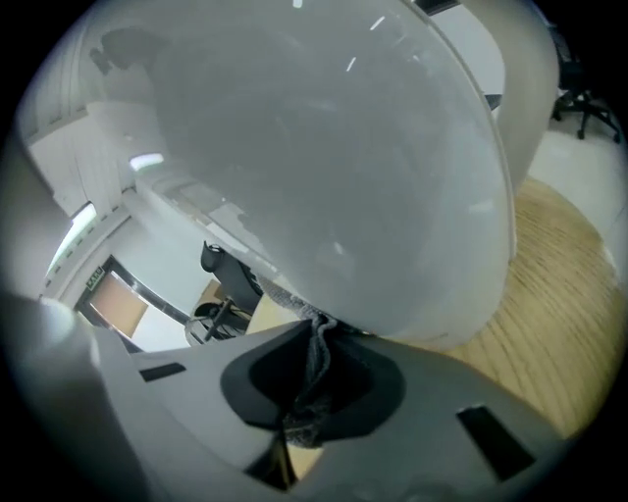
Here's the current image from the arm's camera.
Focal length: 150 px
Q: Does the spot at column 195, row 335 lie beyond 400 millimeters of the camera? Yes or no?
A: yes
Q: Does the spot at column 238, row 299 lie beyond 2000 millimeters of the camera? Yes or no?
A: no
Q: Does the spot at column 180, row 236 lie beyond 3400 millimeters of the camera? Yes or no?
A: no
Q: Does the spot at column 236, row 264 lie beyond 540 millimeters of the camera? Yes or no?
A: yes
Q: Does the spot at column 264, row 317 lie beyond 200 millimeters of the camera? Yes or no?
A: yes
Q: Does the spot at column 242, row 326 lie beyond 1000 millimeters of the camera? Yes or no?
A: no
